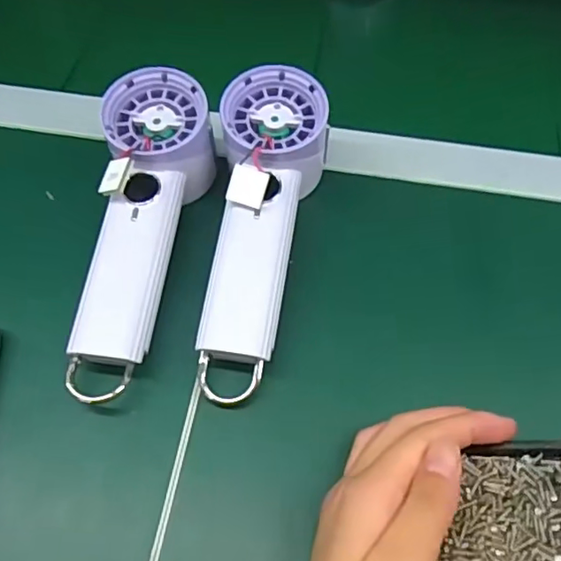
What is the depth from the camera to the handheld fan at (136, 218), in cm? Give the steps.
Opposite edges: (157, 66), (109, 401)
Real span parallel to the image plane ≈ 19.6 cm
Span in the image = sqrt((157 - 109)^2 + (401 - 66)^2) = 338 px
Focal length ≈ 580 px
Distance = focal length * real span / span in the image = 580 * 19.6 / 338 = 33.6 cm
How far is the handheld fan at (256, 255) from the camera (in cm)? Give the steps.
Opposite edges: (275, 65), (243, 401)
Real span parallel to the image plane ≈ 20.0 cm
Span in the image = sqrt((275 - 243)^2 + (401 - 65)^2) = 338 px
Distance = focal length * real span / span in the image = 580 * 20.0 / 338 = 34.3 cm
